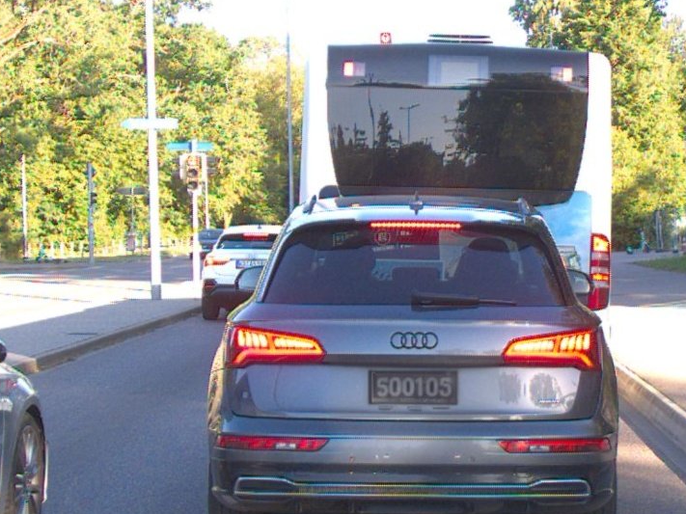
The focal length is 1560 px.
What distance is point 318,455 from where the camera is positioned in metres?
6.58

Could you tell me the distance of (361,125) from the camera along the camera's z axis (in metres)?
12.4

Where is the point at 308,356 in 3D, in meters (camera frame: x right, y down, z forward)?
(-0.14, 0.40, 6.65)

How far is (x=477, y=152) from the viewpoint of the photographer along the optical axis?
12.3 m

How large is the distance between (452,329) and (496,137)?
19.3 feet

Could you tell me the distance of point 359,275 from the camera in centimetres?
673

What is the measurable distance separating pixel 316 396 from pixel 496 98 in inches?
241

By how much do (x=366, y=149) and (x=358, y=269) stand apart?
18.2 ft

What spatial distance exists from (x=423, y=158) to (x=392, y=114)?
16.2 inches

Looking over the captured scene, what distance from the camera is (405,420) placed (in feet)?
21.3

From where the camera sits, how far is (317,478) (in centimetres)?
657

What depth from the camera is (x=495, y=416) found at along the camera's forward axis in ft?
21.5

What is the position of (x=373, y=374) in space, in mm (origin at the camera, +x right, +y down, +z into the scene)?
(133, 478, 6644)

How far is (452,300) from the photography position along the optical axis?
660 cm

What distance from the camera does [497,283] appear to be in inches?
259

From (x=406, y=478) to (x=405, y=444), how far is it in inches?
5.5

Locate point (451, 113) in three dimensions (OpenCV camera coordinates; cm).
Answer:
(86, -109, 1231)

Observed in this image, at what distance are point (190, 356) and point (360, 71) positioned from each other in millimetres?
7161
